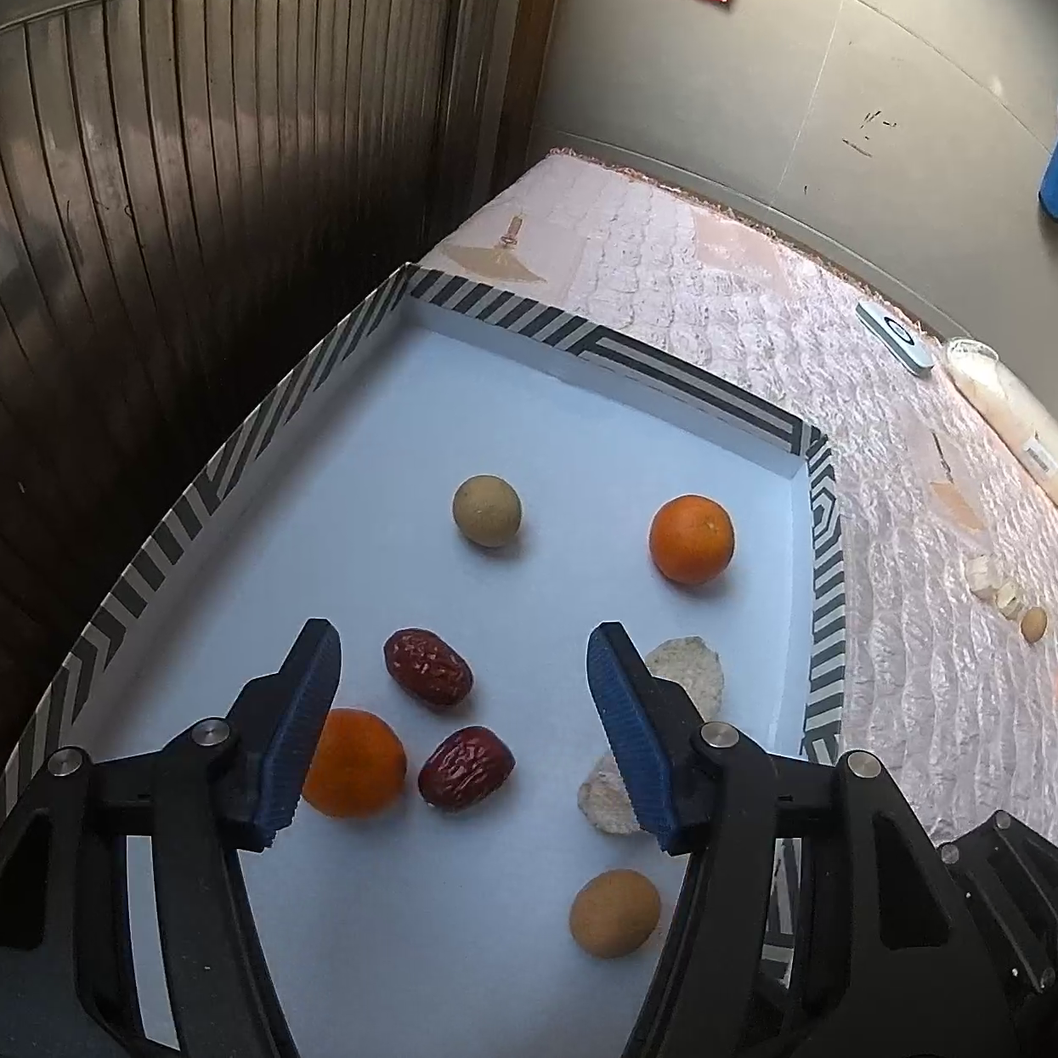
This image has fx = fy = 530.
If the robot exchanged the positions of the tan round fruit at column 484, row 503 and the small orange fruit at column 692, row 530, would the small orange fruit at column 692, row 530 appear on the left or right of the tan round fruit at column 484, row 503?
left

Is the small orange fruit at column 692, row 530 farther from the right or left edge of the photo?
left

